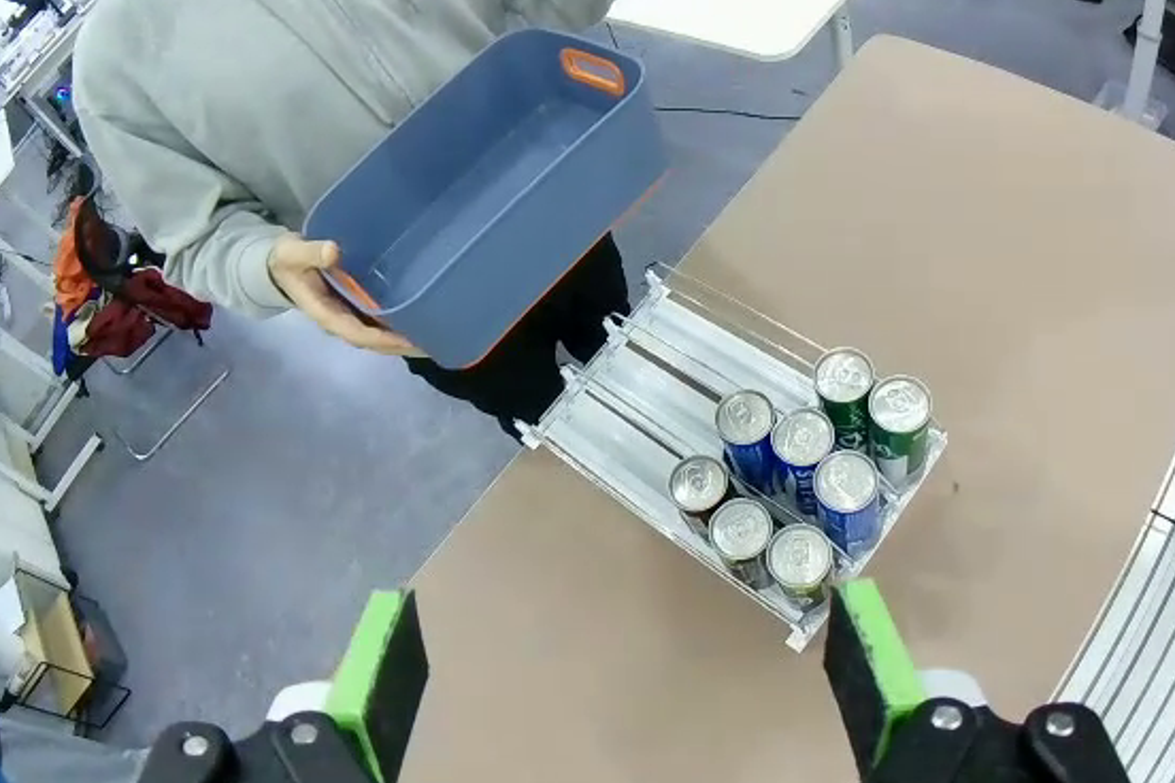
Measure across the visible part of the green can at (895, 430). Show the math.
True size ≈ 4.6 cm
Edges: (871, 430), (927, 430)
Size in the image = 927 - 871 = 56 px
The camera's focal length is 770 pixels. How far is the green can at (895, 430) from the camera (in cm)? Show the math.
Distance = focal length * true size / size in the image = 770 * 4.6 / 56 = 63.2 cm
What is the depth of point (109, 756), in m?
1.472
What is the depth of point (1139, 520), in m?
0.604
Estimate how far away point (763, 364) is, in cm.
80.5
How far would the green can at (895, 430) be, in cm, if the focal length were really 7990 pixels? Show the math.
Distance = focal length * true size / size in the image = 7990 * 4.6 / 56 = 656.3 cm
